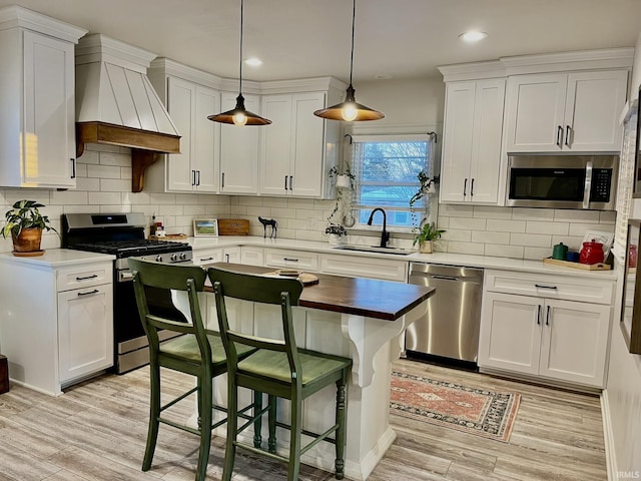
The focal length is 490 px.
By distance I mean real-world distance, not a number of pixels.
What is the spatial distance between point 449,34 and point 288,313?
246 centimetres

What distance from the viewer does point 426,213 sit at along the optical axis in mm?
4672

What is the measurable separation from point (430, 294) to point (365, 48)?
2113mm

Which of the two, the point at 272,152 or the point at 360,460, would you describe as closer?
the point at 360,460

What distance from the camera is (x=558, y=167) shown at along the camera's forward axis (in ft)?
12.5

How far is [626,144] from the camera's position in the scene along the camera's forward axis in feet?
10.5

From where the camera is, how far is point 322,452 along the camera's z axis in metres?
2.54

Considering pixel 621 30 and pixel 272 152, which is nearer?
pixel 621 30

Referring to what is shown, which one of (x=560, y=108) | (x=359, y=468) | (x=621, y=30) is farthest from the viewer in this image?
(x=560, y=108)

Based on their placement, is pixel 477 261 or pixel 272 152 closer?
pixel 477 261

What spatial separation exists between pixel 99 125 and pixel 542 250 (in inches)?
145

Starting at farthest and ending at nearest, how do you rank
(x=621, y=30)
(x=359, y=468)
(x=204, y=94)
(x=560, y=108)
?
(x=204, y=94), (x=560, y=108), (x=621, y=30), (x=359, y=468)

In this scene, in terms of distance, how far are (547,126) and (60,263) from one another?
3688 millimetres

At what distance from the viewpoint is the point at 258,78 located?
480cm

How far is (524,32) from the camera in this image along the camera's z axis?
3.28 m

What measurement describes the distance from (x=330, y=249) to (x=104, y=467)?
2.57m

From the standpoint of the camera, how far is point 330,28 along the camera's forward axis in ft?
10.9

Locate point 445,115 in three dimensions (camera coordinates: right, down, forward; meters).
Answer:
(1.09, -1.09, 4.24)

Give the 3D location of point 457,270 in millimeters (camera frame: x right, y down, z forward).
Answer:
(1104, 239, 3930)

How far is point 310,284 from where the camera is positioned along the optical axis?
2607mm

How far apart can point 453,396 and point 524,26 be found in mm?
2557

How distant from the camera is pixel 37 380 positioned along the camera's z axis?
133 inches

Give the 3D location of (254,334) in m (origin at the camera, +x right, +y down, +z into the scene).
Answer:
(-0.36, 0.52, 2.68)
